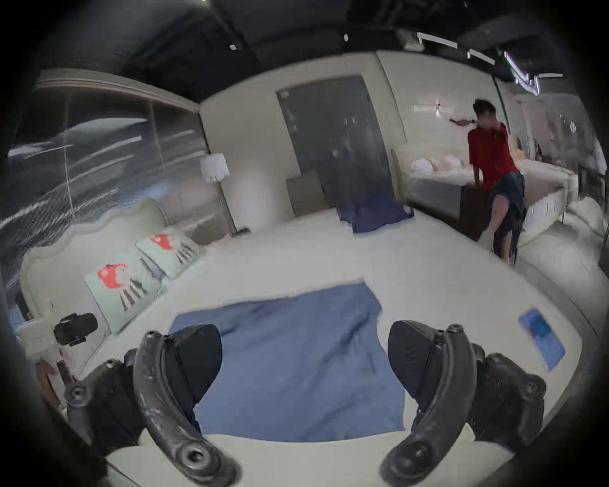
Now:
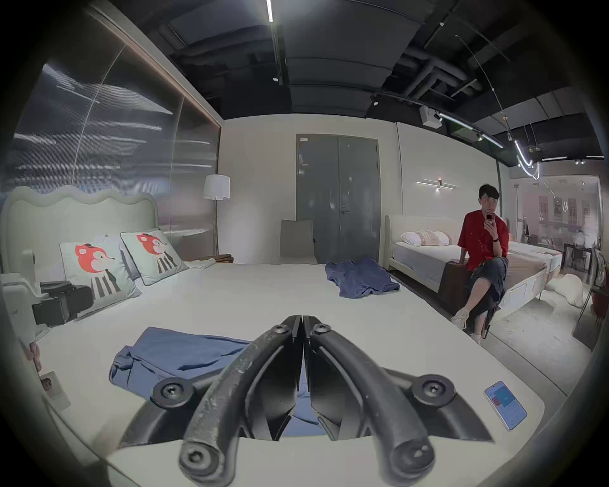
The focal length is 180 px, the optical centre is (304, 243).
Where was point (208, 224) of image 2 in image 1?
[217, 205]
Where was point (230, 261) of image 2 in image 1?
[248, 232]
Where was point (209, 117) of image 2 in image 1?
[182, 107]
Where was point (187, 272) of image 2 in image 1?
[208, 254]
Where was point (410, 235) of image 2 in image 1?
[420, 162]
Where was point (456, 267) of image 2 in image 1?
[472, 190]
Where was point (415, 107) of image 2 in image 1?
[390, 34]
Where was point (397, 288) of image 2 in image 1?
[411, 215]
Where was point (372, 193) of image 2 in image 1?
[371, 128]
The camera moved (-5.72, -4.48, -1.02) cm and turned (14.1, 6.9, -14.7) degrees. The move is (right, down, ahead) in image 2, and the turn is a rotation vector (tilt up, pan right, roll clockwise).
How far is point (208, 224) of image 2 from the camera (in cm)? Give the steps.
Same point in image 1: (217, 205)
Lens distortion: too large to triangulate
Depth by eye ≈ 259.9 cm
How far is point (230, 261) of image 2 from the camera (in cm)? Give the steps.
Same point in image 1: (248, 232)
Lens distortion: small
Without the rotation = (248, 232) rotated by (-14.1, -6.9, 14.7) degrees = (222, 259)
Parallax in x = 222 - 230 = -8 px, too small to triangulate
Depth by eye ≈ 195.6 cm
